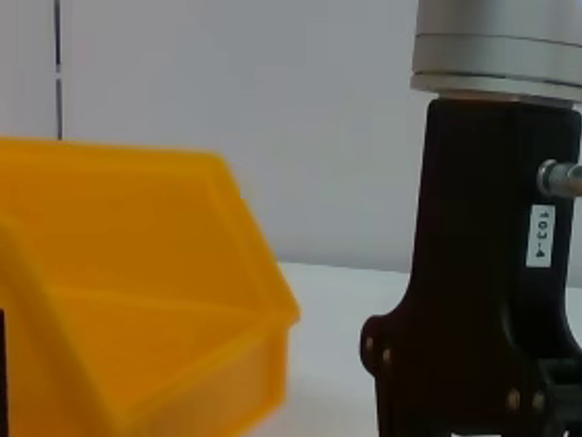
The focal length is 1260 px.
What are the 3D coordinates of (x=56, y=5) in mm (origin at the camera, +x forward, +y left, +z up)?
(856, 157, 144)

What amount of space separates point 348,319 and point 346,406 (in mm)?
139

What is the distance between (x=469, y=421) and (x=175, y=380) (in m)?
0.108

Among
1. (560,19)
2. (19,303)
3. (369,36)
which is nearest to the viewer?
(560,19)

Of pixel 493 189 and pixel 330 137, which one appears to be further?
pixel 330 137

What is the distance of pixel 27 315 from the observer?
1.229 feet

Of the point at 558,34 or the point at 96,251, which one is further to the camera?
the point at 96,251

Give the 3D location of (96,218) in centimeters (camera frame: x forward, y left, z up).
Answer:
(50.8, 7.7, 0.0)

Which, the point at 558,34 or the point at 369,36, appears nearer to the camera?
the point at 558,34

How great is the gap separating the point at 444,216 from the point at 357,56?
469 mm

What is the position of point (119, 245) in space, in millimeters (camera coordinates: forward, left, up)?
(507, 68, -11)

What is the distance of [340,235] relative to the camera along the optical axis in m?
0.829

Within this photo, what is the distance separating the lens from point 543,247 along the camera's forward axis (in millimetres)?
335

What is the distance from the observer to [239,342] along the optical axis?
17.74 inches

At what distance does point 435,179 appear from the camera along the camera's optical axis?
0.346 m

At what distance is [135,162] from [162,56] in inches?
13.97

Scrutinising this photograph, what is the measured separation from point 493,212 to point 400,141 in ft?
1.553

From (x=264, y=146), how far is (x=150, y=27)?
10.9cm

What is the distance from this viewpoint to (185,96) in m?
0.842

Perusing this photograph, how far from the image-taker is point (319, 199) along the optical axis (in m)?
0.829

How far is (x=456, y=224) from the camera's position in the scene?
1.119 feet

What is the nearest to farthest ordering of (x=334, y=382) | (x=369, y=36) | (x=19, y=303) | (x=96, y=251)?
(x=19, y=303) → (x=96, y=251) → (x=334, y=382) → (x=369, y=36)

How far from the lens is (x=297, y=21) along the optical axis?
0.809 m
